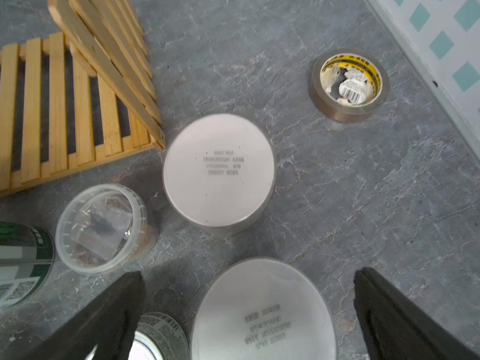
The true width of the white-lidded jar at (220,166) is 8.6 cm.
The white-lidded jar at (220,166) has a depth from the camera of 16.9 cm.
